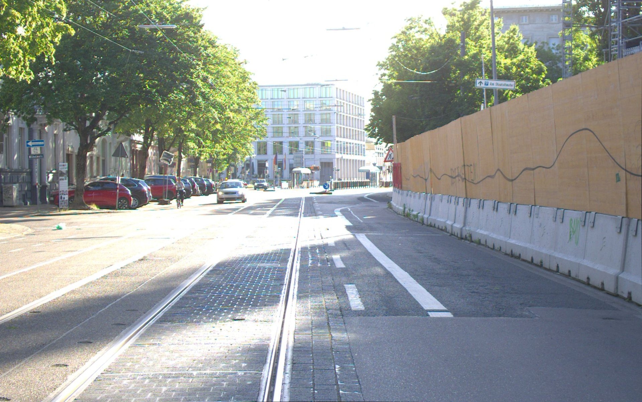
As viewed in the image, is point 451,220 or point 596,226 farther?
point 451,220

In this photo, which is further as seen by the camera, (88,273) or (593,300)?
(88,273)

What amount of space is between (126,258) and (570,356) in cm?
1288

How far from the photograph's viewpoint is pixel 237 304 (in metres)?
13.8

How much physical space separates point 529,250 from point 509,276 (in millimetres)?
3617

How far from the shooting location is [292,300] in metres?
14.1

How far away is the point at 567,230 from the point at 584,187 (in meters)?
1.28

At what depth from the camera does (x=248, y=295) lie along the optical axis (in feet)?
47.9

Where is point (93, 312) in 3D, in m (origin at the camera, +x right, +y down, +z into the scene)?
(-2.56, 1.30, 13.01)

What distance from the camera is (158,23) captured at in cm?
5670

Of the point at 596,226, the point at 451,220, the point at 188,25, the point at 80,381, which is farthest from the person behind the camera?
the point at 188,25

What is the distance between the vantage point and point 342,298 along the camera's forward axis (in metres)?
14.4

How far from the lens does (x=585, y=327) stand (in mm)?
11915

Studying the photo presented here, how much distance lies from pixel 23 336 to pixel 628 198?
8049 millimetres

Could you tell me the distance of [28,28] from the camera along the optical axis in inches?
1238

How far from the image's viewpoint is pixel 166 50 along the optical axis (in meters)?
52.2

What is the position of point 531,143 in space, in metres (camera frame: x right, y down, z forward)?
(4.00, -1.00, 21.51)

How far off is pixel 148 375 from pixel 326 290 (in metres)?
6.55

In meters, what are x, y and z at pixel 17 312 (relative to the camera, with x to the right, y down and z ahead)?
(-3.45, 1.31, 13.12)

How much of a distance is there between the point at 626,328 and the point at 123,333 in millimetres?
5170

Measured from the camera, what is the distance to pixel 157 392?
808cm

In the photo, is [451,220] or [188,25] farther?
[188,25]

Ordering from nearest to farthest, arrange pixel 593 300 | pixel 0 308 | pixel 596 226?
pixel 0 308
pixel 593 300
pixel 596 226
